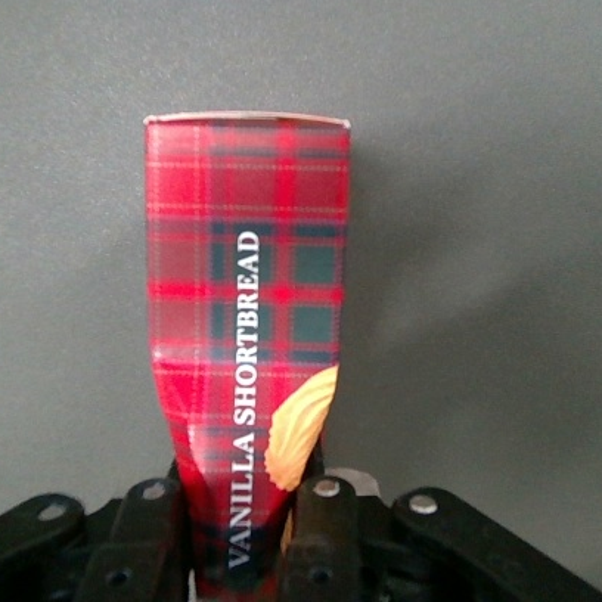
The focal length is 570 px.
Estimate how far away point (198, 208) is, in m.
0.112
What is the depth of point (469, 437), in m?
0.224
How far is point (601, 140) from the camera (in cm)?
20.6
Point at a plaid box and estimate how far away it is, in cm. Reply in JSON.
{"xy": [230, 174], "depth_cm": 11.0}
